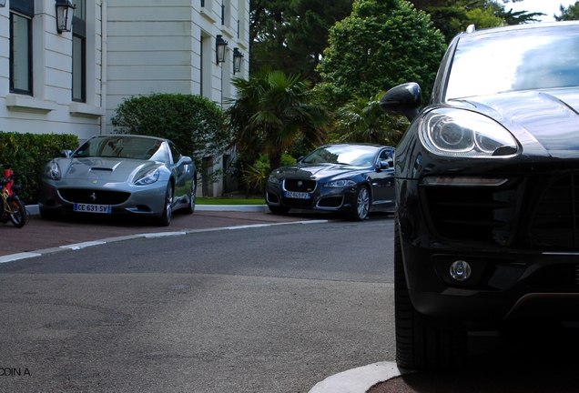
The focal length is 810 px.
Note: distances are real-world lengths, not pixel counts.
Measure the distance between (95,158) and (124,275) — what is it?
5.65 m

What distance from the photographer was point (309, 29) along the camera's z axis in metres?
52.0

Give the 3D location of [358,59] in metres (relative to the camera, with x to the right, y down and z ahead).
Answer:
(3.46, -6.90, 40.72)

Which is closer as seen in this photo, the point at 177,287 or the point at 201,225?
the point at 177,287

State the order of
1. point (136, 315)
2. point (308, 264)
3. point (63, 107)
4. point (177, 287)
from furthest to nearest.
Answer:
point (63, 107) > point (308, 264) > point (177, 287) > point (136, 315)

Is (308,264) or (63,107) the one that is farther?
(63,107)

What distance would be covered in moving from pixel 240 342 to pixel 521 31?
7.92 ft

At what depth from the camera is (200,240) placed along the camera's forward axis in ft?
32.1

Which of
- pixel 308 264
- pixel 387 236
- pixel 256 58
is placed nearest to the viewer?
pixel 308 264

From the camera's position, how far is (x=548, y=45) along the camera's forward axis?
451cm

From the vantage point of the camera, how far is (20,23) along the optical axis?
15.2 m

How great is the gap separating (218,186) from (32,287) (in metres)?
18.0

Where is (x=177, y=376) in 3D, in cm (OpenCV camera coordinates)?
(-51, 82, 369)

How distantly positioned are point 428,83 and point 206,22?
67.8 feet

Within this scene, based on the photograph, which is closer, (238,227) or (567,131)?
(567,131)

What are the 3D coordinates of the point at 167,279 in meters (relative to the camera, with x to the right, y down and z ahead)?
(-0.98, 0.66, 6.44)

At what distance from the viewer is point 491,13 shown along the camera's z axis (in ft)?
185

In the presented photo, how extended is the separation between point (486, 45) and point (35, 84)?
1261 centimetres

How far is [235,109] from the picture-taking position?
754 inches

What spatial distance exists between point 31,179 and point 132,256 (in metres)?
5.66

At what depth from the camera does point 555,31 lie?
470 centimetres

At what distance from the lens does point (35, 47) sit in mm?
15586

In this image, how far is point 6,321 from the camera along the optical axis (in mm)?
4703
